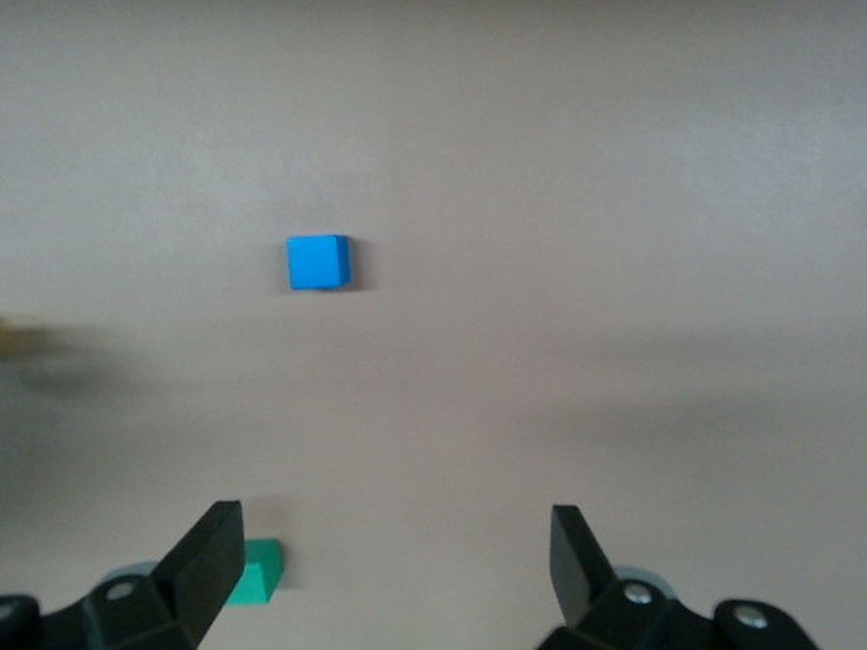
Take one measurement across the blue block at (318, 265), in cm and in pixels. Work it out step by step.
Real size ≈ 5.0 cm
Edge pixels: (317, 236), (320, 290)
Size in pixels = √((320 - 317)² + (290 - 236)²) = 54 px
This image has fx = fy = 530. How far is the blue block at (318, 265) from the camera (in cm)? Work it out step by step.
Depth = focal length × real size / size in pixels = 530 × 5.0 / 54 = 49.1 cm
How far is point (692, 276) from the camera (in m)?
0.525
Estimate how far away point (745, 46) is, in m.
0.486
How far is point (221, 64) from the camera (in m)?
0.504
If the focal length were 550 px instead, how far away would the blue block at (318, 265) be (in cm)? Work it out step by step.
Depth = focal length × real size / size in pixels = 550 × 5.0 / 54 = 50.9 cm
